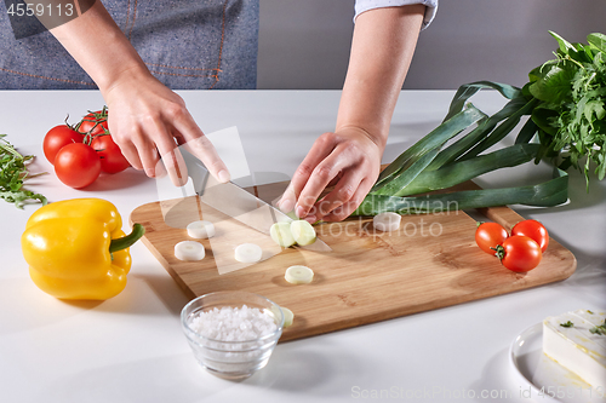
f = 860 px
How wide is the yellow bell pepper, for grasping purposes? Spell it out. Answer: eight centimetres
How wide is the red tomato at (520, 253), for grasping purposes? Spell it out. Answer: four centimetres
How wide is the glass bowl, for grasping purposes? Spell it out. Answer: seven centimetres
